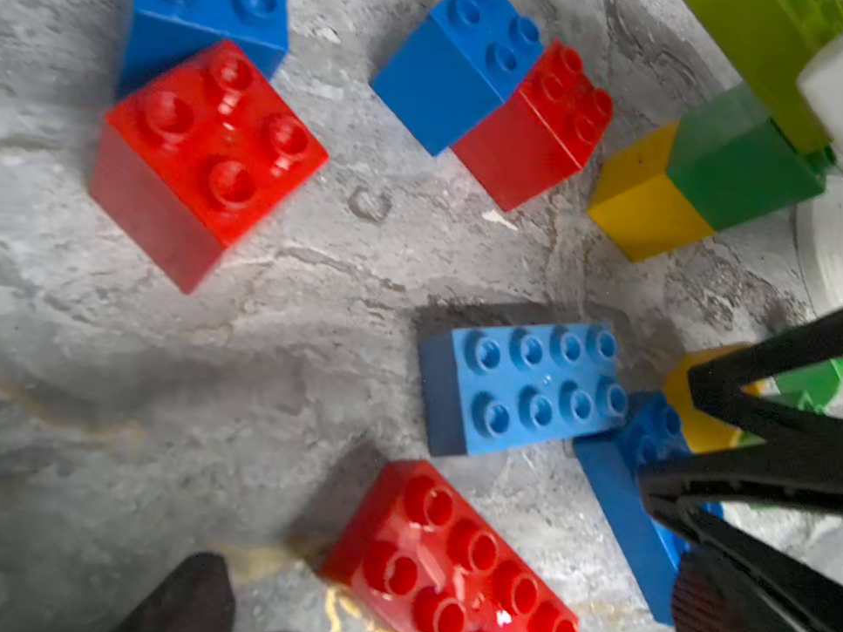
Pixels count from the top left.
Prompt: As the camera sees it, on which side, right or left, is the yellow brick located at column 642, row 210 free to be touched without a sideways swipe also catching the blue square brick located at column 451, row 76?
Response: right

Prompt: With pixel x growing to the right, is the gripper's x-coordinate smaller or larger than the yellow brick located at column 642, row 210's in the camera image?
Response: smaller

Prompt: Discarding the one that sits higher in the picture, which of the blue square brick located at column 451, row 76 or the yellow brick located at column 642, row 210 is kept?
Response: the yellow brick

